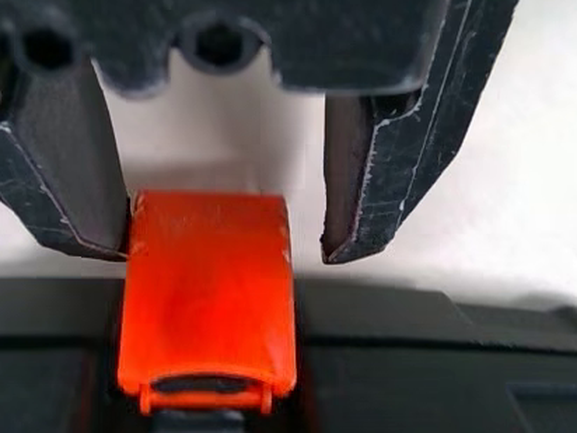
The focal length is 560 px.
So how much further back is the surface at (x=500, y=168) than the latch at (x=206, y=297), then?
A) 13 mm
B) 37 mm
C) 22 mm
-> B) 37 mm
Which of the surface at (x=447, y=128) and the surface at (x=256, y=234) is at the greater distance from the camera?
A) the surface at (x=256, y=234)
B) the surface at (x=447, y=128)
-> A) the surface at (x=256, y=234)
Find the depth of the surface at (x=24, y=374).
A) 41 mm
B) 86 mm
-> B) 86 mm
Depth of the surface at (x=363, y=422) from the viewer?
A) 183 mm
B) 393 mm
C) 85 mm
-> C) 85 mm
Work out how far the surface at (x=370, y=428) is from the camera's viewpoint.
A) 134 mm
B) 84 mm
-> B) 84 mm
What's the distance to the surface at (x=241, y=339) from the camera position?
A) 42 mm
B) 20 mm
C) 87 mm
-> C) 87 mm
